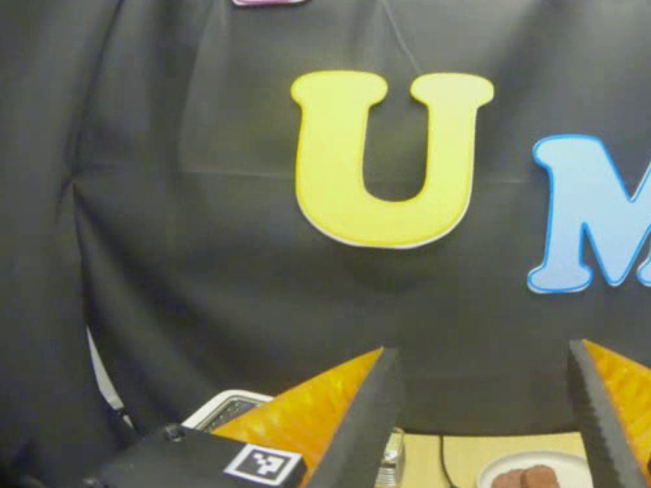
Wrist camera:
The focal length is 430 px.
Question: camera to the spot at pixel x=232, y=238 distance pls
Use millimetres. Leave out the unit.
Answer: 782

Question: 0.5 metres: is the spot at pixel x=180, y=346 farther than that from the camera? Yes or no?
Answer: yes

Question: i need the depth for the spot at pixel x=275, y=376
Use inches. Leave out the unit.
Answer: 31.8

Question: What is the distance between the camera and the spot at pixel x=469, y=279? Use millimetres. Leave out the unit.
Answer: 654

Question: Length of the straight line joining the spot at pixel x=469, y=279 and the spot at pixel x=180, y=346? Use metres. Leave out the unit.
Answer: 0.639

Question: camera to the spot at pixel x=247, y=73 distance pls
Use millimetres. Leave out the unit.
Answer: 731

